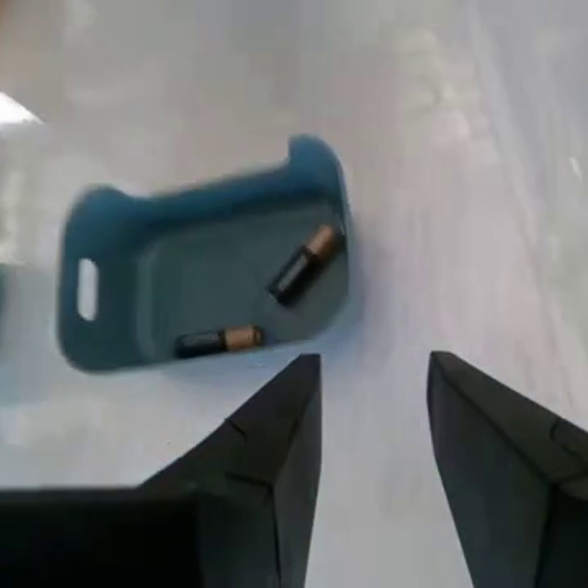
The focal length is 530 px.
the grey-blue tray at (204, 280) forward offset from the jaw tips along the tool axis:
0.202 metres.
the grey-blue tray at (204, 280) side relative to gripper (left/right):
Left.
